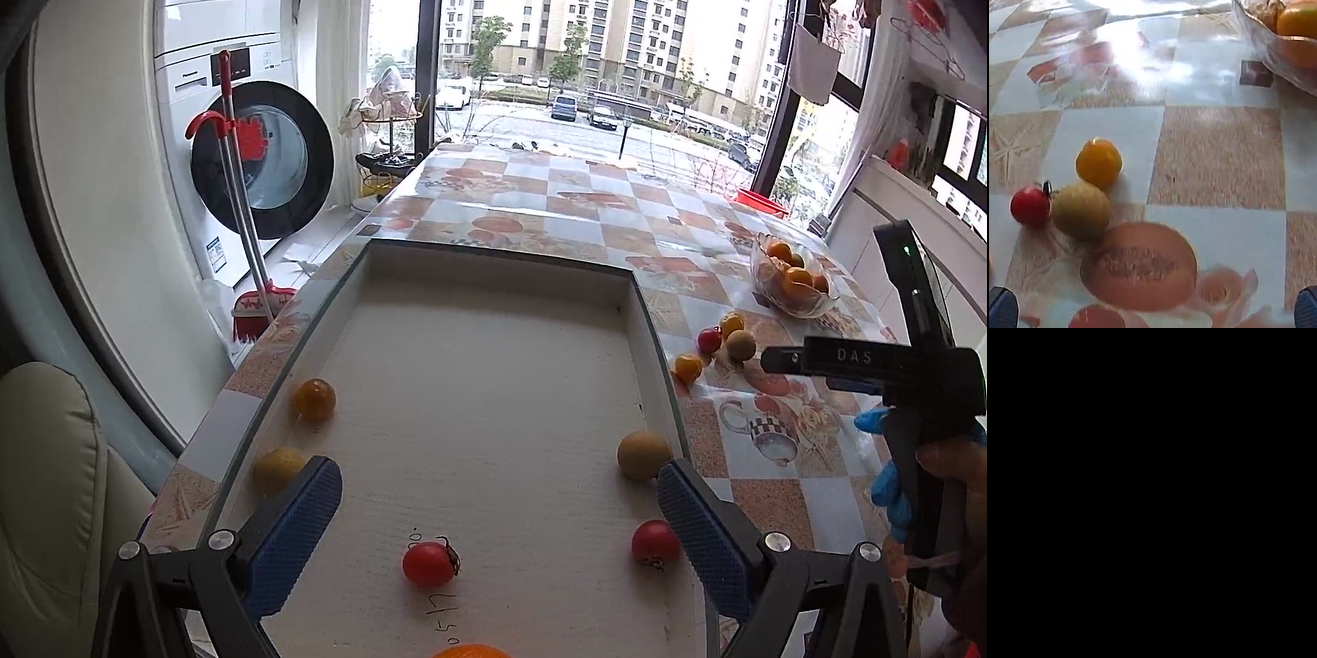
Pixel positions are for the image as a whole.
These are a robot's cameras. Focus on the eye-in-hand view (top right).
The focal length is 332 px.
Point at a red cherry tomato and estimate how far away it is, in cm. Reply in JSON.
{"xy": [1030, 206], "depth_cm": 15.4}
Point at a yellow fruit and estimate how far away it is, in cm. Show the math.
Position in the image: (1099, 163)
Edges: (1079, 151), (1119, 173)
Apparent span = sqrt((1119 - 1079)**2 + (173 - 151)**2) = 46 px
Physical span ~ 2.2 cm
Distance from the camera = focal length * physical span / apparent span = 332 * 2.2 / 46 = 15.9 cm
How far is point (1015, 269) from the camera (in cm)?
15.5
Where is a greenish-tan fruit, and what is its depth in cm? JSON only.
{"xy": [1081, 209], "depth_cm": 14.2}
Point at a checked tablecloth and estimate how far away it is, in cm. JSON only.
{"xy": [1217, 162], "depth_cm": 16.4}
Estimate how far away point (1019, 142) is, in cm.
19.9
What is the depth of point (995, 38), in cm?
28.3
